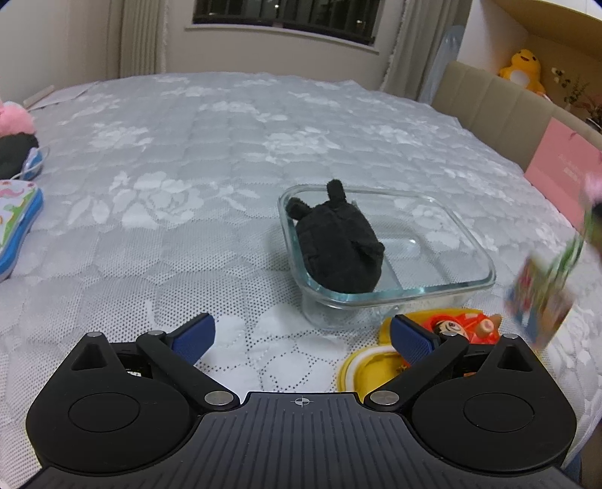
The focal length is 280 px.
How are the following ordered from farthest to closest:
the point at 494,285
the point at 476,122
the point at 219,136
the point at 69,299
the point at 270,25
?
the point at 270,25, the point at 476,122, the point at 219,136, the point at 494,285, the point at 69,299

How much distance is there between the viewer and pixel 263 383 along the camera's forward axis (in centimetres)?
16.9

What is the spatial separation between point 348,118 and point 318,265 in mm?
601

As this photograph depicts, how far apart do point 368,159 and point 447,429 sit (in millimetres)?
489

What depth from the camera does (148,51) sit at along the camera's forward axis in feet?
4.345

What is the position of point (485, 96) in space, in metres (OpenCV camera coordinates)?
(0.863, -0.709, 0.963)

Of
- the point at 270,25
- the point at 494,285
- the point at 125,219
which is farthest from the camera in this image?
the point at 270,25

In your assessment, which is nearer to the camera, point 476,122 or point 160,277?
point 160,277

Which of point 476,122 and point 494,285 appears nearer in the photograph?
point 494,285

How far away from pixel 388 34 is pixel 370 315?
2.300m

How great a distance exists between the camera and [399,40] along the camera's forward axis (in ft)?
5.191

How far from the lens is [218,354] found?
0.584ft

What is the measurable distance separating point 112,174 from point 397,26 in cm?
227.1

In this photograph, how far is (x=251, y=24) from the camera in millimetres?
1507

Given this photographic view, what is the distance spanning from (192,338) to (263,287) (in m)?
0.117

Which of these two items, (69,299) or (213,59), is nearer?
(69,299)

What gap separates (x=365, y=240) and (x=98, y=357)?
181 millimetres

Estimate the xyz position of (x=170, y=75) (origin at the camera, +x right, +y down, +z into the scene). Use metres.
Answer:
(-0.530, -0.700, 0.897)

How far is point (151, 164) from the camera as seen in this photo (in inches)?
13.68

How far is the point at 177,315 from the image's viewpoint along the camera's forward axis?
193mm

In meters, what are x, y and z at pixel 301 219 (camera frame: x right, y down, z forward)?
(0.001, -0.022, 0.224)

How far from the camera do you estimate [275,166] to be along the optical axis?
1.299 ft

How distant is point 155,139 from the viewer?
0.412m
